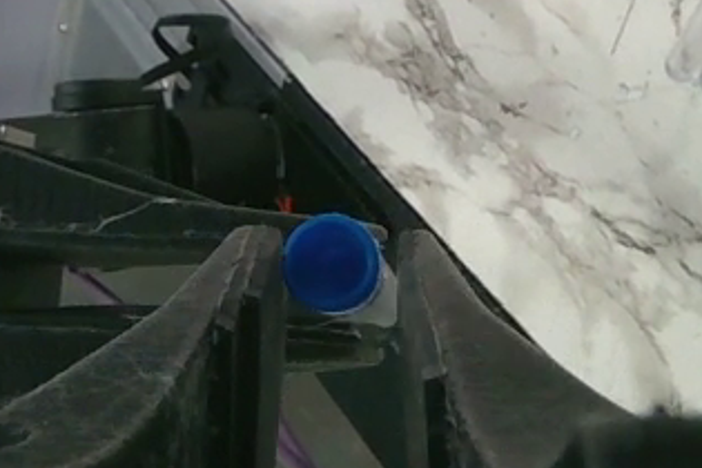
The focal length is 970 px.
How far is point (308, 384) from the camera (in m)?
0.53
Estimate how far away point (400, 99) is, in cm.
45.3
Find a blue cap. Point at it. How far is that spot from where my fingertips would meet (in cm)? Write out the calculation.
Where the fingertips would meet: at (339, 247), depth ≈ 14.9 cm
Blue cap: at (330, 252), depth ≈ 13.2 cm
Ahead = object depth - fingertip depth = 13.2 - 14.9 = -1.7 cm
Right of the fingertips ≈ -0.1 cm
Down from the fingertips ≈ -0.1 cm
Straight-line distance = √(ahead² + right² + down²) = √((-1.7)² + (-0.1)² + (-0.1)²) = 1.7 cm
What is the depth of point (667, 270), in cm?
34.8
